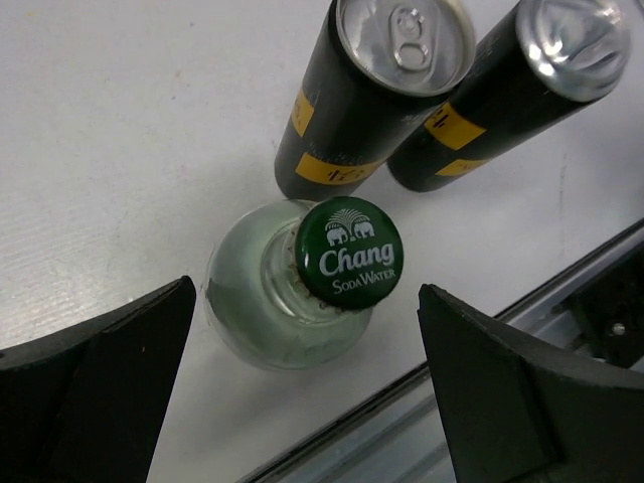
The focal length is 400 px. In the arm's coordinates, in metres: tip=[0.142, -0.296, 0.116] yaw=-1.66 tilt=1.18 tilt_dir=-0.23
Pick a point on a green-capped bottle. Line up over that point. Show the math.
Green-capped bottle: at (300, 272)
Where the gripper would land: (304, 290)
Error right in the picture ≈ -0.020 m
Error up in the picture ≈ -0.006 m (measured in the arm's xy plane; from this camera angle, the point appears above the landing spot)
Picture right, in the arm's axes = (cos(yaw), sin(yaw)) = (cos(-1.66), sin(-1.66)) = (-0.089, -0.996)
Picture up, in the arm's axes = (-sin(yaw), cos(yaw)) = (0.996, -0.089)
Move = error right × picture right + error up × picture up = -0.020 × (-0.089, -0.996) + (-0.006) × (0.996, -0.089) = (-0.004, 0.020) m
Target = tip + move = (0.142, -0.296) + (-0.004, 0.020) = (0.138, -0.276) m
Length of the move = √((-0.004)² + 0.020²) = 0.02040 m
Lined up already (within 0.02 m)? 0.02040 ≥ 0.02, so no
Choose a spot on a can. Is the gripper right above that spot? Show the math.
Can: at (389, 59)
Where the gripper would land: (304, 290)
Error right in the picture ≈ 0.017 m
Error up in the picture ≈ 0.076 m
Picture right, in the arm's axes = (cos(yaw), sin(yaw)) = (cos(-1.66), sin(-1.66)) = (-0.089, -0.996)
Picture up, in the arm's axes = (-sin(yaw), cos(yaw)) = (0.996, -0.089)
Move = error right × picture right + error up × picture up = 0.017 × (-0.089, -0.996) + 0.076 × (0.996, -0.089) = (0.074, -0.024) m
Target = tip + move = (0.142, -0.296) + (0.074, -0.024) = (0.216, -0.320) m
Length of the move = √(0.074² + (-0.024)²) = 0.078 m
Lined up (within 0.02 m)? 0.078 ≥ 0.02, so no
